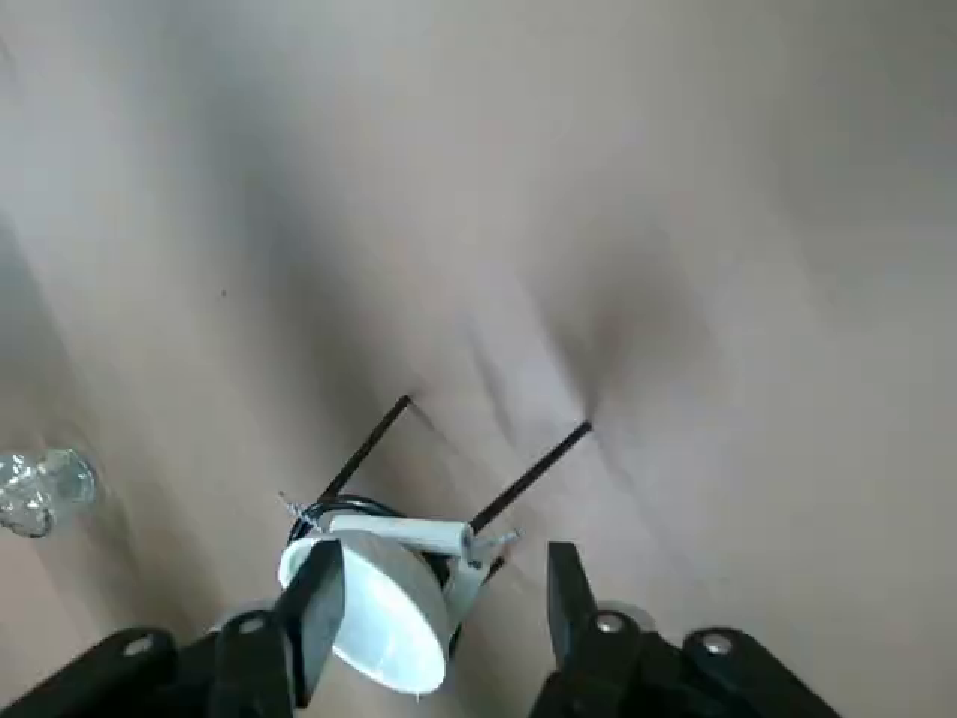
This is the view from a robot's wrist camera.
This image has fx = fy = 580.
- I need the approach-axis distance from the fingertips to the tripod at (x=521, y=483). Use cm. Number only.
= 12.2
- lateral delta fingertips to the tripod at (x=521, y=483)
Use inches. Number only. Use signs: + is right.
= 1.1
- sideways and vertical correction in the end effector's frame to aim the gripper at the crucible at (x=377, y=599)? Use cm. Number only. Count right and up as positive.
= (-2.3, -2.1)
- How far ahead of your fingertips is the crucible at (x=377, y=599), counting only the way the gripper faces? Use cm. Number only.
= 2.0
